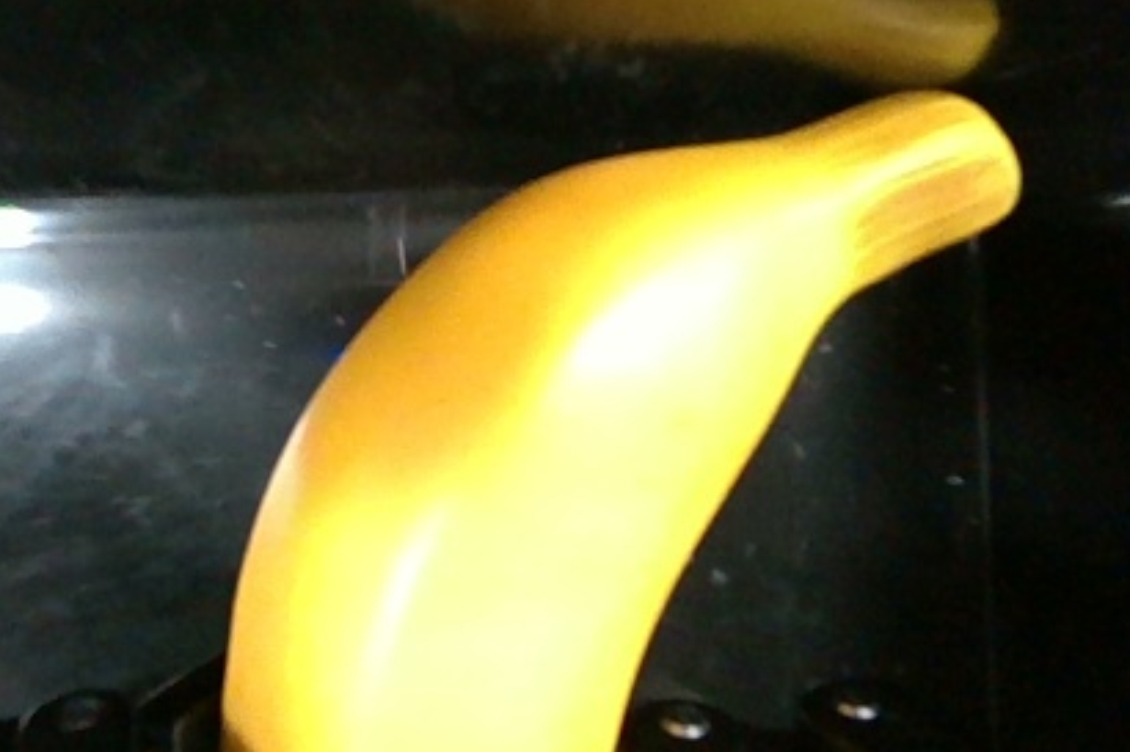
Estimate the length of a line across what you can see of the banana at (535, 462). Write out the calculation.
Actual size ≈ 3.9 cm
Edges: (348, 349), (690, 556)
Size in pixels = sqrt((690 - 348)^2 + (556 - 349)^2) = 400 px
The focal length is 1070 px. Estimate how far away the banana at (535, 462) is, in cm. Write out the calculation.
Depth = focal length * actual size / size in pixels = 1070 * 3.9 / 400 = 10.4 cm
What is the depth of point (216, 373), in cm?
16.9
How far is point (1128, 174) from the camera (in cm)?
14.0
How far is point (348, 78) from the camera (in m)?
0.100
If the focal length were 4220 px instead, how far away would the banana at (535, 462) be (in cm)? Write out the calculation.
Depth = focal length * actual size / size in pixels = 4220 * 3.9 / 400 = 41.1 cm
